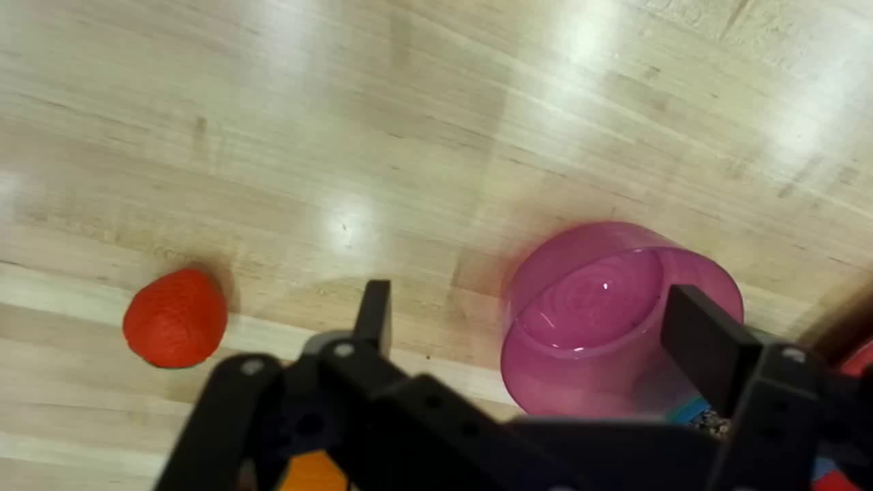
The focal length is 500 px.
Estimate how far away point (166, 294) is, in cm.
22.7
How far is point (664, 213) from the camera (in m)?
0.260
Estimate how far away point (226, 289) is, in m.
0.263
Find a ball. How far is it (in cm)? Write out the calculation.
Location: (176, 318)
Endpoints: (156, 279), (198, 363)
Size in the image = √((198 - 156)² + (363 - 279)²) = 94 px
Real size ≈ 4.4 cm
Depth = focal length × real size / size in the image = 500 × 4.4 / 94 = 23.4 cm
